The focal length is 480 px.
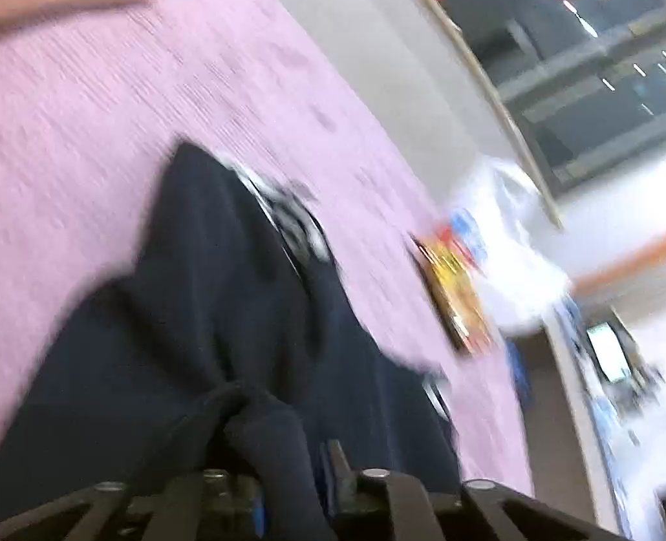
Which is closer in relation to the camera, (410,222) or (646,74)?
(410,222)

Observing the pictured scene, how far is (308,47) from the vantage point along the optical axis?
113.4cm

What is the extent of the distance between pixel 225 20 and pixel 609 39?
1.895 meters

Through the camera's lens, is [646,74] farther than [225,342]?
Yes

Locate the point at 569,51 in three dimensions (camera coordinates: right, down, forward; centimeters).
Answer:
(107.6, -101.6, 184.5)

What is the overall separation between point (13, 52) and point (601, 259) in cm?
260.2

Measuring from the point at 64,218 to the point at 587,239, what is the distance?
2.474 metres

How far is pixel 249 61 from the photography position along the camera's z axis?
73.1cm

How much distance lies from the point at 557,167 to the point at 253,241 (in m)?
2.160

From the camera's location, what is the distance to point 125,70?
1.391ft

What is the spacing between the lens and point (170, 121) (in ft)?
1.469

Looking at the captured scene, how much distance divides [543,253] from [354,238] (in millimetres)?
1908

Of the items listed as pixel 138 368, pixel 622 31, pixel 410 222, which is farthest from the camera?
pixel 622 31

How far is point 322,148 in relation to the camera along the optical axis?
806mm

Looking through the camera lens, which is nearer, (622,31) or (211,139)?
(211,139)

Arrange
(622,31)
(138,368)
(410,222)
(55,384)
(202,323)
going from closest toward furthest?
(55,384)
(138,368)
(202,323)
(410,222)
(622,31)

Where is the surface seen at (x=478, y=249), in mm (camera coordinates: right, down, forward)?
(354, -56, 1151)

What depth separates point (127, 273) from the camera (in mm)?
306

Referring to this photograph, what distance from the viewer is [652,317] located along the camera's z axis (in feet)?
7.555

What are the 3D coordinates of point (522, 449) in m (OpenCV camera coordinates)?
(0.489, 0.438, 1.104)

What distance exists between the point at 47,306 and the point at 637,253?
8.789 ft

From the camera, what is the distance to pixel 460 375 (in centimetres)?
86.6

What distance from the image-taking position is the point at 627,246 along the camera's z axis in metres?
2.220
